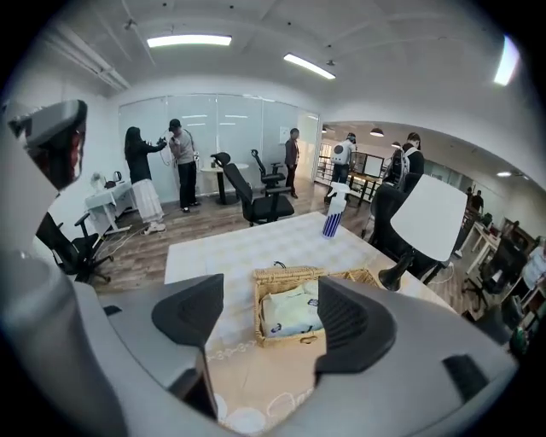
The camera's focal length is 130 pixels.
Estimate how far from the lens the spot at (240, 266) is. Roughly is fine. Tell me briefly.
The spot at (240, 266) has a depth from the camera of 0.4 meters.
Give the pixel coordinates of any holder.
(286, 276)
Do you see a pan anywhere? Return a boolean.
false
